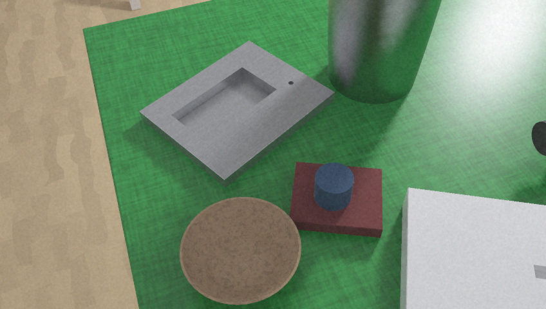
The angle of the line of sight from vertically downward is 40 degrees.
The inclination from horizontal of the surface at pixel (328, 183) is 0 degrees.
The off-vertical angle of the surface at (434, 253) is 90 degrees.
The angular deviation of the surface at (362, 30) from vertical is 3 degrees.
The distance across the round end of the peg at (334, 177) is 3.1 cm.
